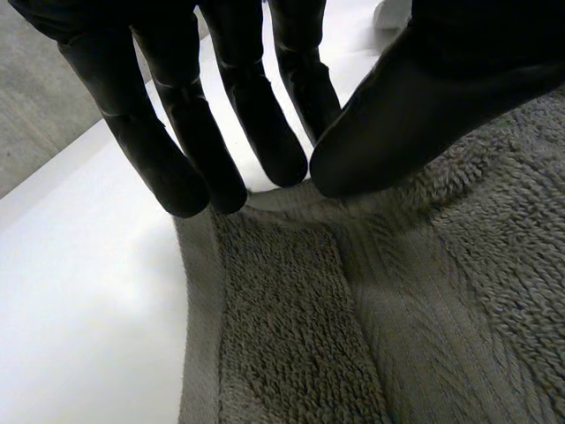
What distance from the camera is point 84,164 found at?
0.423 metres

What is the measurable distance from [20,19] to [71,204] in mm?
316

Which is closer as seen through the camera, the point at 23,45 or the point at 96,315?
the point at 96,315

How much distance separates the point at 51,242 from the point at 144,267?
13.7 centimetres

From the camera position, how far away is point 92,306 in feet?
0.720

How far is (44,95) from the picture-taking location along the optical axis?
0.501 meters

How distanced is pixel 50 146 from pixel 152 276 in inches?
16.59

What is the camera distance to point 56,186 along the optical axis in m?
0.408

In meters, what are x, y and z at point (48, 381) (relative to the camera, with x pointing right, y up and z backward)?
(-0.129, -0.091, -0.188)

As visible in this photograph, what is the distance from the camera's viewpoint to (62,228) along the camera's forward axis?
31.7 cm

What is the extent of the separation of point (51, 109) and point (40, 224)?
25.4 centimetres

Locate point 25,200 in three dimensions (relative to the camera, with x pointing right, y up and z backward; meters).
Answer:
(-0.315, 0.017, -0.419)

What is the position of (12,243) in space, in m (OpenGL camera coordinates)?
(-0.267, -0.028, -0.339)

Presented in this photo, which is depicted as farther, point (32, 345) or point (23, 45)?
point (23, 45)

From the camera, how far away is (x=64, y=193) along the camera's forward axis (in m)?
0.379

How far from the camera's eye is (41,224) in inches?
13.52

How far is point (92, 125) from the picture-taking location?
0.552m

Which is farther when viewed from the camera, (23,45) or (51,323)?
(23,45)

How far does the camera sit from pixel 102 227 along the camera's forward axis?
286 mm

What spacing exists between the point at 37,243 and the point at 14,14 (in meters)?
0.359

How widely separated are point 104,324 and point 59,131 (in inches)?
17.23
